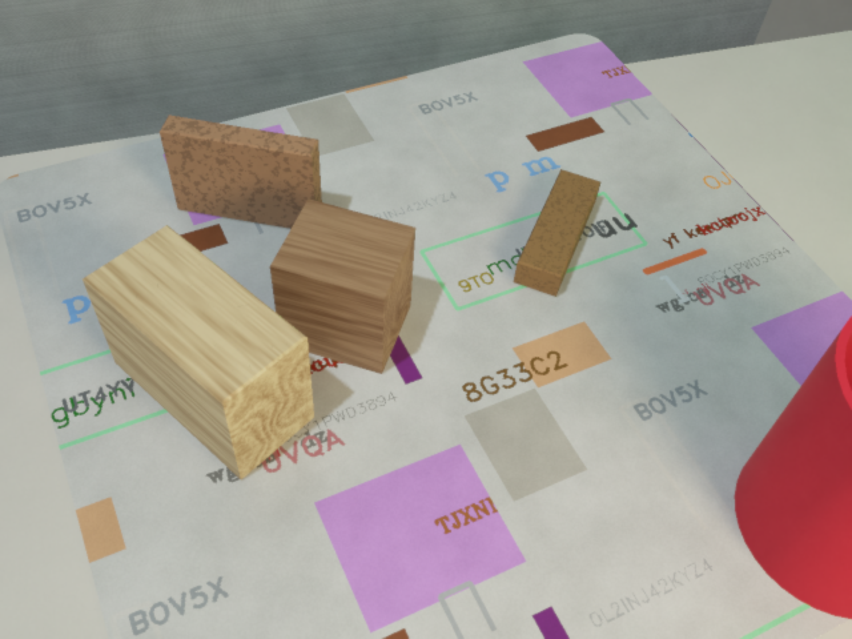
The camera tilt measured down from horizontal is 52 degrees.
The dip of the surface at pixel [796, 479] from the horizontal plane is 90 degrees.
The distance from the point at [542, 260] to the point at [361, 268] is 4 in.
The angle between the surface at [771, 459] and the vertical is 0 degrees.
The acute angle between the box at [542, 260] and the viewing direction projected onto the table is 18 degrees.
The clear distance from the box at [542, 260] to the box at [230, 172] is 4 in.
